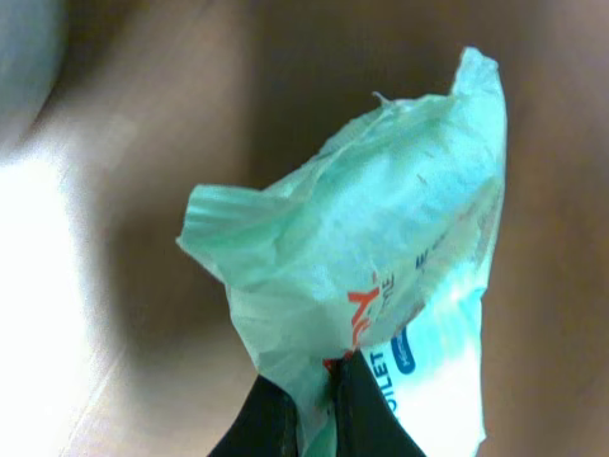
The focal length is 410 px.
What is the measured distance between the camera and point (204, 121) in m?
0.090

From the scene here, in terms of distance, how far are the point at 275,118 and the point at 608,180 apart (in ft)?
0.417

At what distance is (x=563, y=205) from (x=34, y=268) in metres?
0.157

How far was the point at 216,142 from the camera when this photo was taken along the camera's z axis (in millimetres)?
92

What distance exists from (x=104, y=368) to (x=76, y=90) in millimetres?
63

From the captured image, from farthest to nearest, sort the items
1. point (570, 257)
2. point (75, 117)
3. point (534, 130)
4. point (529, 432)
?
1. point (529, 432)
2. point (570, 257)
3. point (534, 130)
4. point (75, 117)

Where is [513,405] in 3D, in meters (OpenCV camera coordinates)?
(0.085, 0.072, 0.166)

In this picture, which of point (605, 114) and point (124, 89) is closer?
point (124, 89)

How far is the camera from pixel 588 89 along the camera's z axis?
12.9 centimetres

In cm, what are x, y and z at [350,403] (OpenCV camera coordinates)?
(0.7, 2.7, 6.4)

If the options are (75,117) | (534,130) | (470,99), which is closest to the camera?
(75,117)

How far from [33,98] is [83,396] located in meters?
0.068

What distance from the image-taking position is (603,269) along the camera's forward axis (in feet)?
0.528

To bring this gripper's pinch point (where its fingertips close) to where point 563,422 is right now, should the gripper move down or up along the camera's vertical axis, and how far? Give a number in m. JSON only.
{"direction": "down", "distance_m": 0.053}

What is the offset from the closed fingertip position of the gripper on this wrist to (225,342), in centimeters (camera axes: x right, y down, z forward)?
(-2.1, -0.5, 1.3)

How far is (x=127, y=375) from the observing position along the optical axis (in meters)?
0.101

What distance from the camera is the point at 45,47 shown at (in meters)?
0.076

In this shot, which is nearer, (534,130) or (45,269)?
(45,269)

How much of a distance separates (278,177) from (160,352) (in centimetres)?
5.2

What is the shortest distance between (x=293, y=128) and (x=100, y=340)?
0.220 feet

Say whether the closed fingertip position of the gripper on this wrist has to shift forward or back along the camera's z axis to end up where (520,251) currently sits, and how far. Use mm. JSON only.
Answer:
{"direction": "forward", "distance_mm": 45}

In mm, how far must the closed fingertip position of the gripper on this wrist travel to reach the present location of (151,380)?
40

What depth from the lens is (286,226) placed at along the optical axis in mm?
84

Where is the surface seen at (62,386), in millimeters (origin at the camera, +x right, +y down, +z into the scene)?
(-56, 37, 96)

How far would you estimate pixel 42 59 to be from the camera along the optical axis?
0.076 metres

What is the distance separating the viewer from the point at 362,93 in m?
0.101
